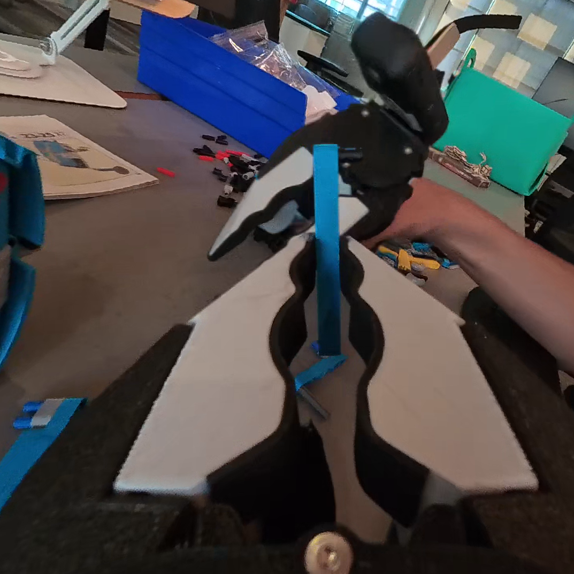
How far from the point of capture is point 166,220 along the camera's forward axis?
372 mm

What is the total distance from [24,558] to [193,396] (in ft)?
0.10

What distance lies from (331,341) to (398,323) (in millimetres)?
57

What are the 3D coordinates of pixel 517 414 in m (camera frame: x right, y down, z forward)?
(0.040, 0.022, 0.070)

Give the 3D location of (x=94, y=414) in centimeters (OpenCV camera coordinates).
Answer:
(-3.2, 2.2, 7.9)

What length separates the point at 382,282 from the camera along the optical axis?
10.6 centimetres

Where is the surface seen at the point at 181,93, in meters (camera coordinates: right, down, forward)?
(-0.143, -0.278, 0.633)

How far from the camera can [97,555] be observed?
0.194 ft

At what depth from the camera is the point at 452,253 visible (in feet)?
1.24

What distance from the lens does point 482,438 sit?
0.221 feet

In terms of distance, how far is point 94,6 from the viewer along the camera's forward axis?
49.0cm

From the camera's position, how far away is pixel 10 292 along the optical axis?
18.8 centimetres

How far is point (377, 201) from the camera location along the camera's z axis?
0.936 ft

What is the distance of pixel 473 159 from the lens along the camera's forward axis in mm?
1343

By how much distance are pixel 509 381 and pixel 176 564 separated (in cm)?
6.1

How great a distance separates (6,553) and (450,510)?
0.06m
